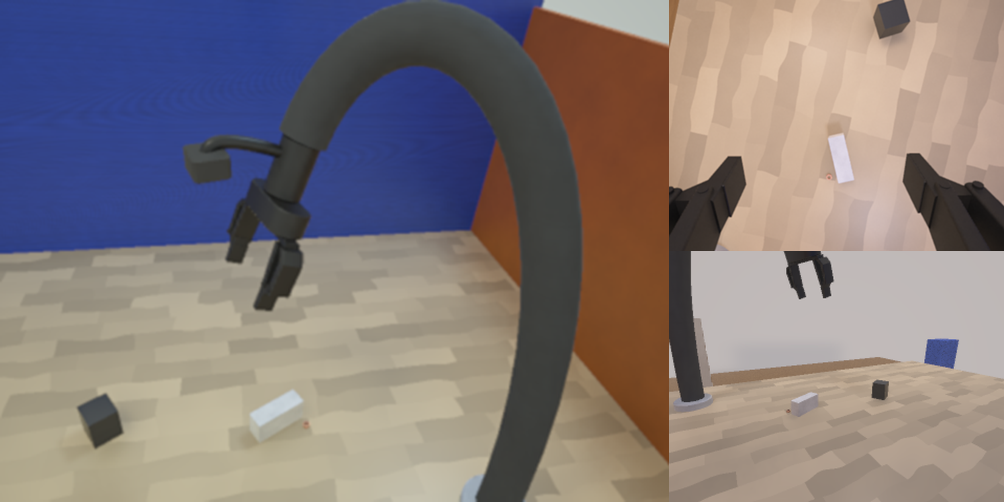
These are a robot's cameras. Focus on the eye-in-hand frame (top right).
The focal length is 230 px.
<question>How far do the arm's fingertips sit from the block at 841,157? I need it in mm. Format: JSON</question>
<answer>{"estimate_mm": 258}</answer>
